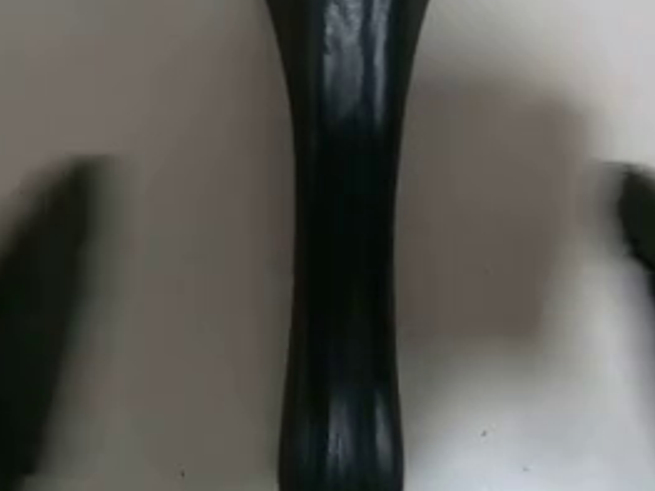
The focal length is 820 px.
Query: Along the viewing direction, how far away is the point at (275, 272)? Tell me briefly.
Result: The point at (275, 272) sits about 6.3 inches away.
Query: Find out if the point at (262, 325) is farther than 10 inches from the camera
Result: No.
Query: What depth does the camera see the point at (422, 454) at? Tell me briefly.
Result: Maybe 6.6 inches.
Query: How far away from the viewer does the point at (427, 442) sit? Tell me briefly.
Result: That's 6.6 inches.
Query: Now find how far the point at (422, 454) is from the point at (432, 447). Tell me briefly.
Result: Somewhere around 0.1 inches.
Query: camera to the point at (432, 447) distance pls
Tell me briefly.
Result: Roughly 6.6 inches.
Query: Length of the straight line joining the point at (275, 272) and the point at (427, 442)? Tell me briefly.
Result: My estimate is 1.8 inches.
